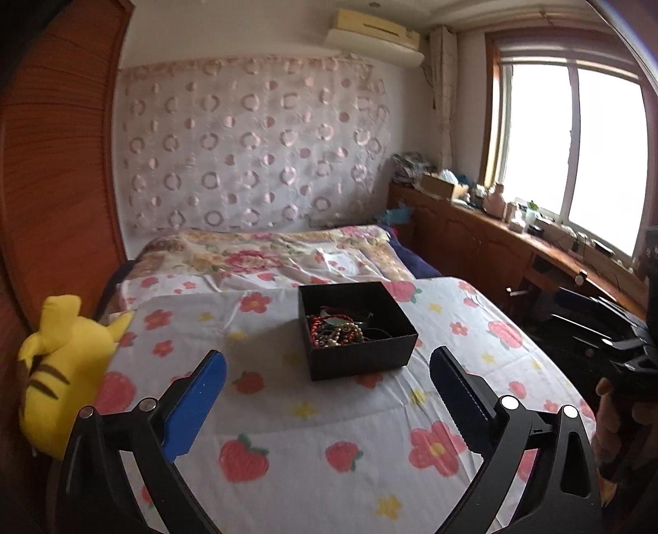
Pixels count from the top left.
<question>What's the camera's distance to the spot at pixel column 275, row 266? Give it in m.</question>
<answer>Around 1.10 metres</answer>
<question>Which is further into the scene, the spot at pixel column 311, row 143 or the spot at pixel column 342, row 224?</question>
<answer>The spot at pixel column 342, row 224</answer>
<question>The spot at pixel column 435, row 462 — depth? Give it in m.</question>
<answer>Around 0.19 metres</answer>
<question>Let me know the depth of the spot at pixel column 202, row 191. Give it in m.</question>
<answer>Around 1.77 metres</answer>
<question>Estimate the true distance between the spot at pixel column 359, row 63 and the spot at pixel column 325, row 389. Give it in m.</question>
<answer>Around 2.37 metres</answer>
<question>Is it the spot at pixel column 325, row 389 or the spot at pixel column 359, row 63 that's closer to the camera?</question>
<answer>The spot at pixel column 325, row 389</answer>
